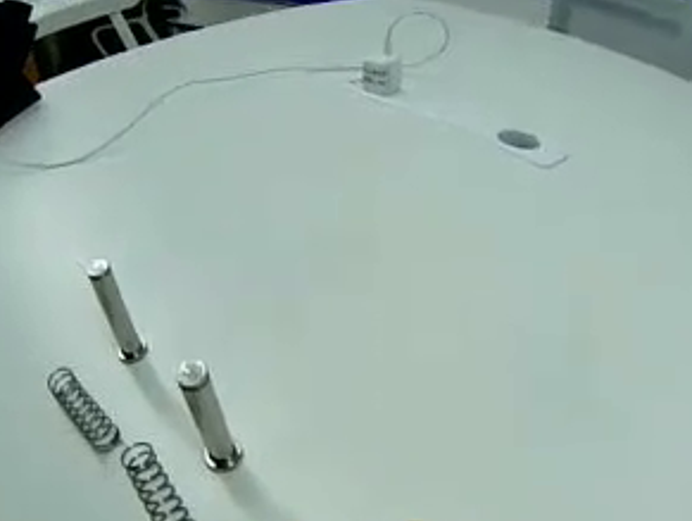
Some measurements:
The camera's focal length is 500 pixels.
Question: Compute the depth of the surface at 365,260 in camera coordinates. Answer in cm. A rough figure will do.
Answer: 30

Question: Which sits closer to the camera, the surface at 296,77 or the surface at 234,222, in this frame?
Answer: surface at 234,222

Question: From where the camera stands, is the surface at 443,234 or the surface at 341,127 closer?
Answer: surface at 443,234

